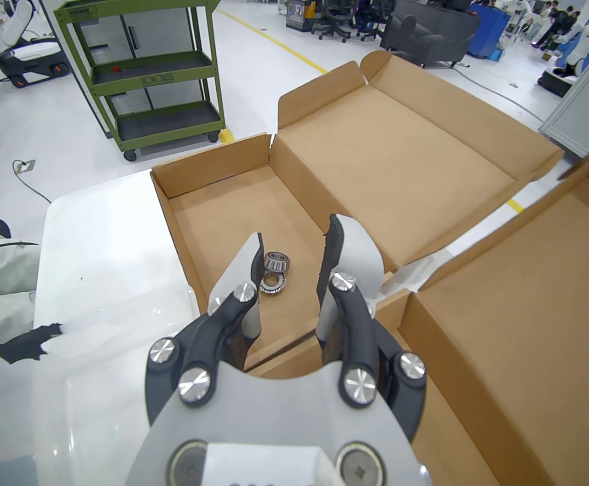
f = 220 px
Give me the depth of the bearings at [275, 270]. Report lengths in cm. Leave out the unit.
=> 28.6
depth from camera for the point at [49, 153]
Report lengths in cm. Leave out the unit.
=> 136.5
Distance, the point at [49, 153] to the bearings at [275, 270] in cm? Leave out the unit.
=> 201.7
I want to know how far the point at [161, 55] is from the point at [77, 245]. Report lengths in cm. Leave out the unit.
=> 136.9
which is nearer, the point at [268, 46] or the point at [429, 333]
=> point at [429, 333]
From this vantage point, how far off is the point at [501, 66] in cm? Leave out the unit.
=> 271.9
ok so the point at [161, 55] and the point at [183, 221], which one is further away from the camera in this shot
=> point at [161, 55]
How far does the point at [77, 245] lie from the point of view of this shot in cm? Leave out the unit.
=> 33.0
